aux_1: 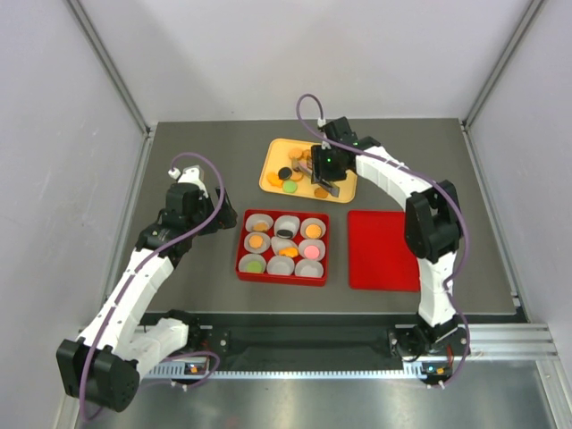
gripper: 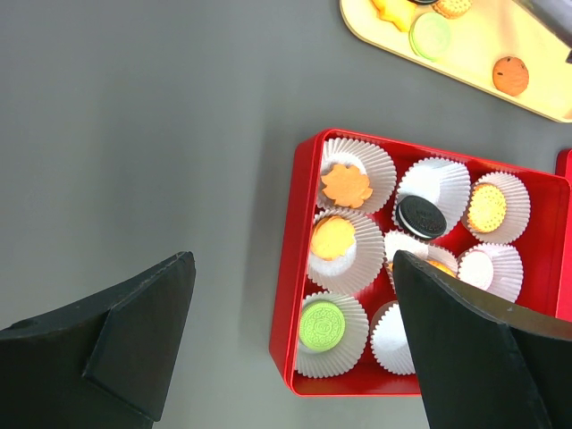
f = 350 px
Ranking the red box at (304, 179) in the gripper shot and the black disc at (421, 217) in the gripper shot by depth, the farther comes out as the black disc.
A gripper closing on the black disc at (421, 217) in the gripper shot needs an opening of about 4.8 centimeters.
